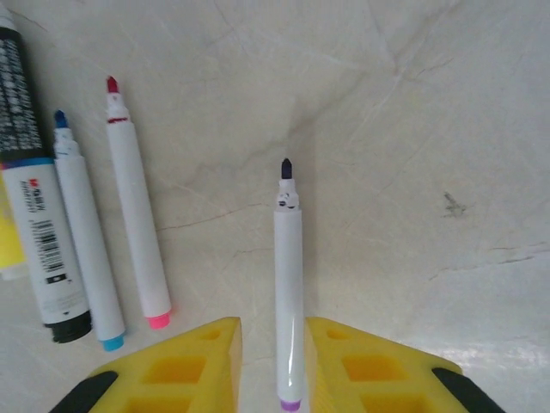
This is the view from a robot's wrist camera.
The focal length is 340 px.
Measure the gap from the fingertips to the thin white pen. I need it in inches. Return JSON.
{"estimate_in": 1}
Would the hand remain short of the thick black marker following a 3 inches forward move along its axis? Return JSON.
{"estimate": false}
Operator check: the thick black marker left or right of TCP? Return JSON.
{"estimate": "left"}
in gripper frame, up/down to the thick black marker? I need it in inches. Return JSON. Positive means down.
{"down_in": -1}
